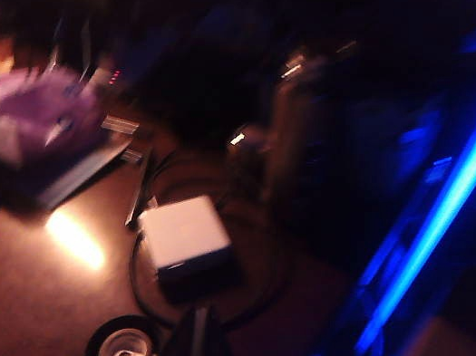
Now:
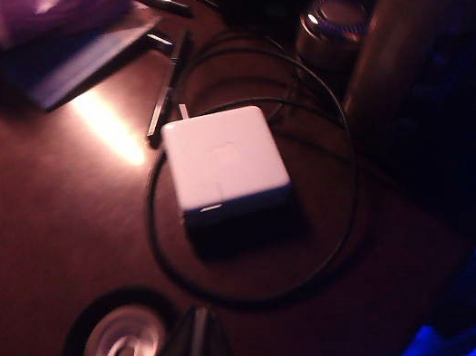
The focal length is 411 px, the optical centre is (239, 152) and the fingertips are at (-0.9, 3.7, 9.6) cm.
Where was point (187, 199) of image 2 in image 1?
[160, 261]
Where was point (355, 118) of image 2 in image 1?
[271, 201]
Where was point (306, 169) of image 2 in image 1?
[242, 238]
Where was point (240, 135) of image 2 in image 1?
[195, 216]
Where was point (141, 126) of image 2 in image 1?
[120, 217]
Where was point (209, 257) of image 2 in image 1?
[176, 302]
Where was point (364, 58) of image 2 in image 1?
[269, 163]
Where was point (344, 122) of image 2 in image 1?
[264, 204]
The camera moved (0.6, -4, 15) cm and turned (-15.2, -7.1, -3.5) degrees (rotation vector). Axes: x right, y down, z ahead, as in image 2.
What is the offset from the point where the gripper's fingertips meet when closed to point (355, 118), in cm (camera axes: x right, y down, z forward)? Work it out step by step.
In image 1: (271, 201)
Lens distortion: small
With the camera's turn undone = (271, 201) rotated by (15.2, 7.1, 3.5) degrees = (324, 95)
Disparity in x = 324 - 355 = -31 px
Pixels from centre = 324 - 239 = 85 px
Depth = (focal length × move right - pixels from centre × move ahead) / disparity = (411 × 0.6 - 85 × 15) / (-31) = (246.6 - 1275) / (-31) = -1028.4 / (-31) = 33.2 cm
Right of the camera = (x - centre x) × depth / focal length = (355 - 239) × 33.2 / 411 = 9.4 cm
Down from the camera = (y - centre y) × depth / focal length = (118 - 152) × 33.2 / 411 = -2.7 cm
From the fingertips = (right, down, depth) - fingertips = (9.4, -2.7, 33.2) - (-0.9, 3.7, 9.6) = (10.3, -6.4, 23.6) cm
Between the fingers? no
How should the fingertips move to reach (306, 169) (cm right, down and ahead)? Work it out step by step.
In image 1: (242, 238)
Lens distortion: small
With the camera's turn undone = (242, 238) rotated by (15.2, 7.1, 3.5) degrees = (291, 129)
Disparity in y = 129 - 169 = -40 px
Pixels from centre = 129 - 152 = -23 px
Depth = (focal length × move down - pixels from centre × move ahead) / disparity = (411 × (-4) - (-23) × 15) / (-40) = (-1644 - (-345)) / (-40) = -1299 / (-40) = 32.5 cm
Right of the camera = (x - centre x) × depth / focal length = (306 - 239) × 32.5 / 411 = 5.3 cm
Down from the camera = (y - centre y) × depth / focal length = (169 - 152) × 32.5 / 411 = 1.3 cm
From the fingertips = (right, down, depth) - fingertips = (5.3, 1.3, 32.5) - (-0.9, 3.7, 9.6) = (6.2, -2.4, 22.9) cm
Between the fingers? no
